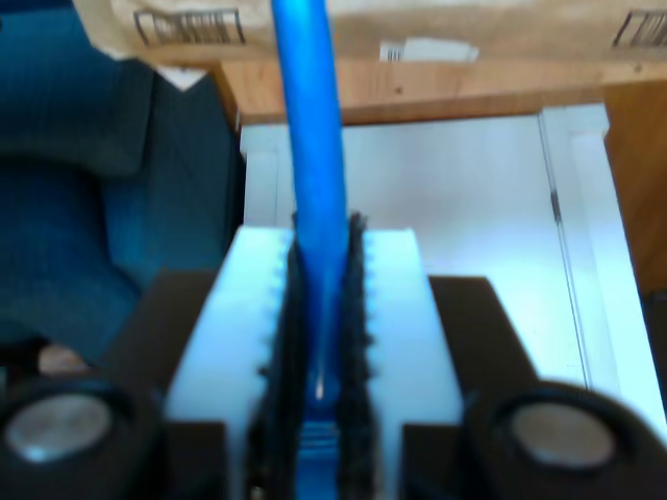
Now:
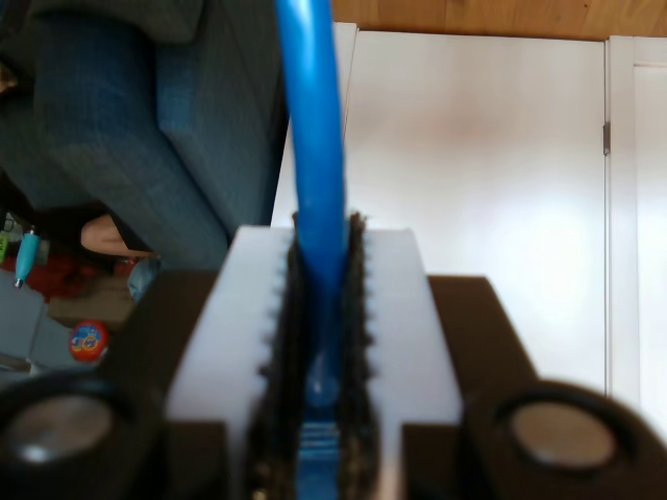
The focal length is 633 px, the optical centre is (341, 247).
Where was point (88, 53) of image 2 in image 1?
[31, 201]
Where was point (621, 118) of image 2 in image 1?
[566, 185]
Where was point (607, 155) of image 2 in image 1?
[558, 222]
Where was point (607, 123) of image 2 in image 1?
[553, 192]
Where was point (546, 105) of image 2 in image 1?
[492, 181]
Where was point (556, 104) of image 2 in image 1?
[501, 179]
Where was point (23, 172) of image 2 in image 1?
out of view
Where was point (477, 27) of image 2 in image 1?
[415, 114]
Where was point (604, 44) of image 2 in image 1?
[538, 116]
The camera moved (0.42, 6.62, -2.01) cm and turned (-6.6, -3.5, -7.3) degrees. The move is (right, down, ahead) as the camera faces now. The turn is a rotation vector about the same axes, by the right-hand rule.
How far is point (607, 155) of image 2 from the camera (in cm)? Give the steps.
Same point in image 1: (558, 222)
Lens distortion: small
Corrected for the turn = (558, 222) rotated by (6.6, 3.5, 7.3) degrees = (610, 178)
Shift in y = 178 - 155 = 23 px
Pixels from centre = 178 - 247 = -69 px
Depth = (focal length * move down - pixels from centre * move ahead) / shift = (633 * 6.62 - (-69) * (-2.01)) / 23 = (4190.46 - 138.69) / 23 = 4051.77 / 23 = 176.2 cm
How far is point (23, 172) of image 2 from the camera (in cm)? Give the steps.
Same point in image 1: out of view, so can't triangulate
Depth: about 163.5 cm
